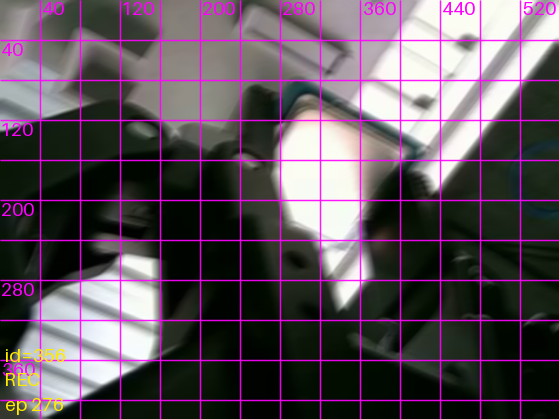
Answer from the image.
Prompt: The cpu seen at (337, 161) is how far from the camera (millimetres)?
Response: 148

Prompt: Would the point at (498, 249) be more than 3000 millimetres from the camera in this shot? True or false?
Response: false

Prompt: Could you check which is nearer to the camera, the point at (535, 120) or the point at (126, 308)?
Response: point at (126, 308)

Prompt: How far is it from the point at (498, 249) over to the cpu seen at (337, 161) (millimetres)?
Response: 1325

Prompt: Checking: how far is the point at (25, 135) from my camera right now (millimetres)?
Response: 92

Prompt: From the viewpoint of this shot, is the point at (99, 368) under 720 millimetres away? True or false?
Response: true

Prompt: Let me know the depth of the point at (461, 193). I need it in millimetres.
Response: 1367

